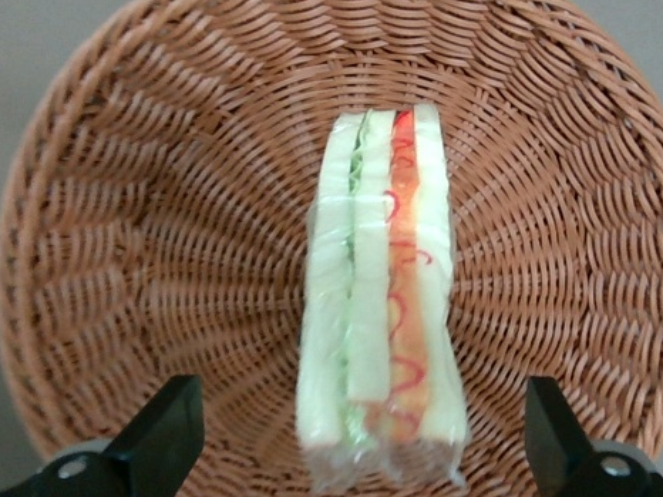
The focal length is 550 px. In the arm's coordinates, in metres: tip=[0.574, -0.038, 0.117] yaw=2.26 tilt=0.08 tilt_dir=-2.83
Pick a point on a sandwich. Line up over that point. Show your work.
Sandwich: pixel (382, 301)
Going straight down, the gripper lands at: (368, 385)
Offset right in the image ≈ 0.004 m
Offset up in the image ≈ 0.022 m
Image right, in the arm's axes = (cos(yaw), sin(yaw)) = (cos(2.26), sin(2.26)) = (-0.636, 0.772)
Image up, in the arm's axes = (-sin(yaw), cos(yaw)) = (-0.772, -0.636)
Move = offset right * image right + offset up * image up = 0.004 * (-0.636, 0.772) + 0.022 * (-0.772, -0.636) = (-0.020, -0.011) m
New position = tip + move = (0.574, -0.038) + (-0.020, -0.011) = (0.554, -0.049) m
Length of the move = sqrt((-0.020)^2 + (-0.011)^2) = 0.023 m
Lined up to begin with (within 0.02 m)? 0.023 >= 0.02, so no
